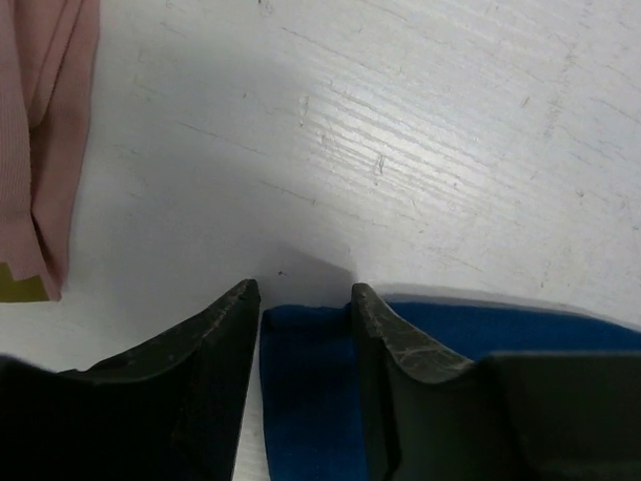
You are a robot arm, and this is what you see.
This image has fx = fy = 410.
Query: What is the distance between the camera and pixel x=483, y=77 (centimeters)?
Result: 14.2 centimeters.
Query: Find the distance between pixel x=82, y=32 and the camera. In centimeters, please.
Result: 12.1 centimeters.
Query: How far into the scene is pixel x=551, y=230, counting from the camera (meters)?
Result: 0.159 meters.
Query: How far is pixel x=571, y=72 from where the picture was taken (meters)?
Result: 0.145 meters.
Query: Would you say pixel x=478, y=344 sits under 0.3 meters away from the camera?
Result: Yes.
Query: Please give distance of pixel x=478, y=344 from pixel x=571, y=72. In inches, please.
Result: 4.1 inches.
